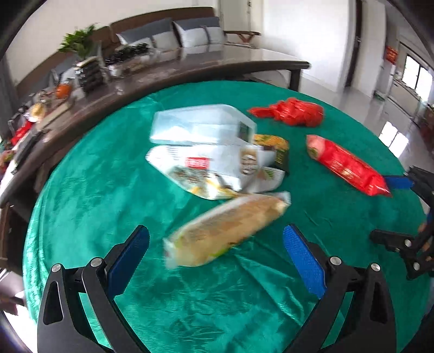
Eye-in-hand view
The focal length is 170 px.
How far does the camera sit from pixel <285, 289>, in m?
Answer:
Close to 0.096 m.
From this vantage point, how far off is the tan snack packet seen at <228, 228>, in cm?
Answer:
The tan snack packet seen at <228, 228> sits about 10.5 cm away.
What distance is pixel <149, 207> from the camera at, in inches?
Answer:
It's 5.8 in away.
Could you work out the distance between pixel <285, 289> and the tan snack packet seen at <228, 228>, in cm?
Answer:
Just about 6.7 cm.
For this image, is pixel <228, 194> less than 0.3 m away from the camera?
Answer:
yes
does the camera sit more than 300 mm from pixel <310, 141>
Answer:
no
